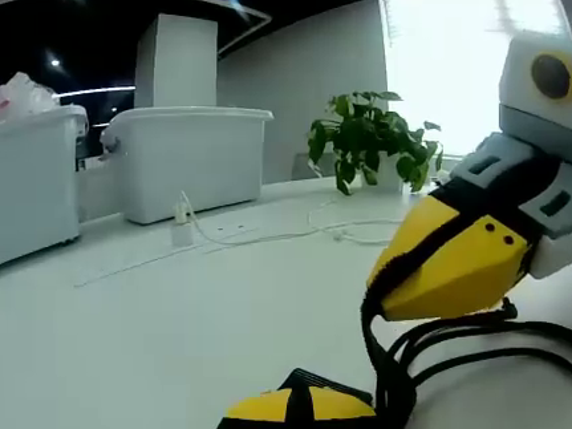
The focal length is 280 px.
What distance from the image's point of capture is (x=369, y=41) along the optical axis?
2.268m

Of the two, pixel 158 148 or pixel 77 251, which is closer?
pixel 77 251

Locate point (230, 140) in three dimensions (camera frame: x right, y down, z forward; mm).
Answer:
(-133, -179, 646)

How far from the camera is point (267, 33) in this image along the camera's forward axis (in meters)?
3.159

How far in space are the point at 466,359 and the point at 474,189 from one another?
95 millimetres

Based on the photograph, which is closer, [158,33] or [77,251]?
[77,251]

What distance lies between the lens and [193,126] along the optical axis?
565 millimetres

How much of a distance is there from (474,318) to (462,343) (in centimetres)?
2.2

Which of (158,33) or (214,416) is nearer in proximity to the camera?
(214,416)

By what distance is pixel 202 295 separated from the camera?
22.7cm

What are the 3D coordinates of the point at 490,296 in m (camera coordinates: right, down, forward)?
(0.071, 0.026, 0.075)

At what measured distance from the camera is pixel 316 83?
2.776 meters

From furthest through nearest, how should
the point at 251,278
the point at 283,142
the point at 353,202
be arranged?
the point at 283,142 → the point at 353,202 → the point at 251,278

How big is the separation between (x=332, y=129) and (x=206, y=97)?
2400 millimetres

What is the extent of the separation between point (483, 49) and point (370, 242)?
2.427 metres

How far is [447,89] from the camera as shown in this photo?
6.254 ft

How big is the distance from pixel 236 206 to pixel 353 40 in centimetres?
257.1

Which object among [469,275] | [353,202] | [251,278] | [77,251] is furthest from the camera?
[353,202]

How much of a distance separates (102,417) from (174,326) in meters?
0.093

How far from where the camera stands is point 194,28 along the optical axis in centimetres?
248.0

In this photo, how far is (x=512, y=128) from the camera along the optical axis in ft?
0.375

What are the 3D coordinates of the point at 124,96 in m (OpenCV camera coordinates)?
(-2.916, -2.231, 4.143)

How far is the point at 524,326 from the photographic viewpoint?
0.430 feet
